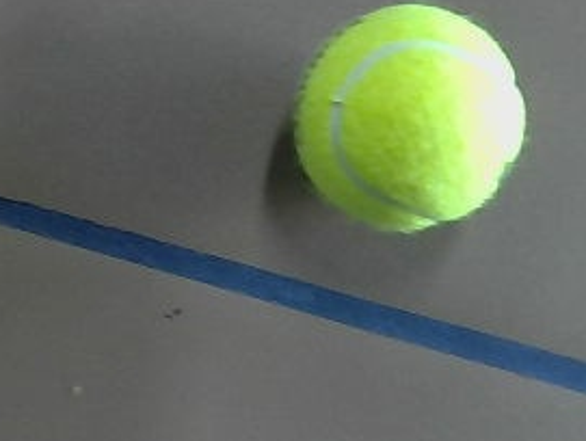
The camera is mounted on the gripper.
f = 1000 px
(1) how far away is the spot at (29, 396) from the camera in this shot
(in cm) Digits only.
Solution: 33.6
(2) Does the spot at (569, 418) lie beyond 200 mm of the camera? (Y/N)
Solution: Y
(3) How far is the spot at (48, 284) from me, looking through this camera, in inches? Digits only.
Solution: 13.3
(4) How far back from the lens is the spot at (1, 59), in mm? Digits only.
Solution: 336
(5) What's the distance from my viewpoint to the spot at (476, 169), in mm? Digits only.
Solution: 294
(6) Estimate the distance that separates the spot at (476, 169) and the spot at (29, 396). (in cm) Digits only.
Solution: 16.5
